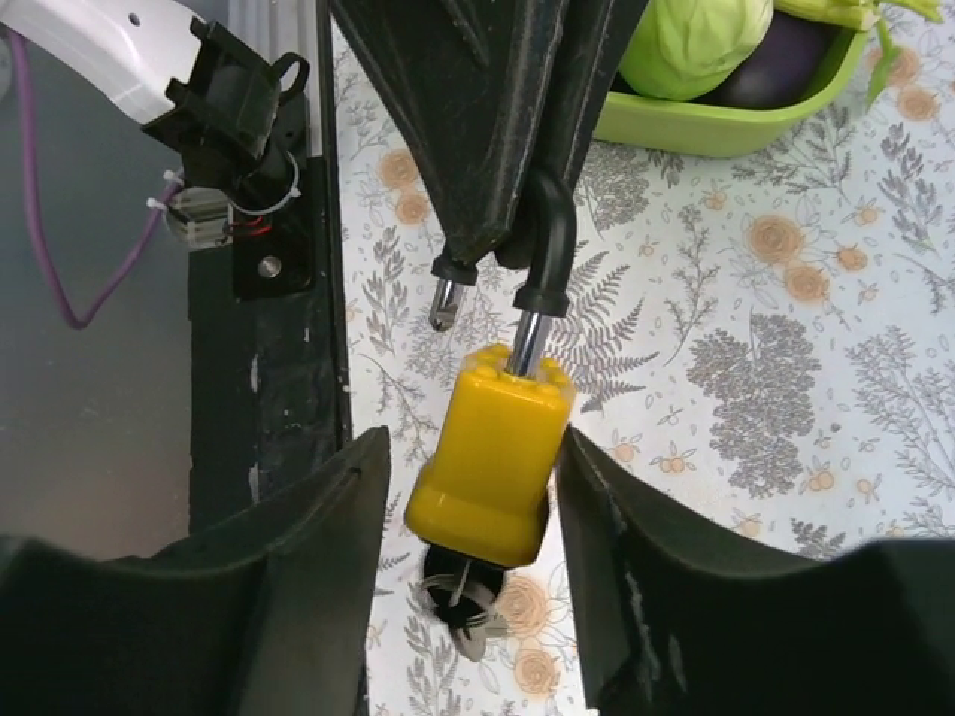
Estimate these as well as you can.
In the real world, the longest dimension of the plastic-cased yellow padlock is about 3.6 cm.
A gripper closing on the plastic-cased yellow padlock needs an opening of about 2.2 cm.
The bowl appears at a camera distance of 40.8 cm.
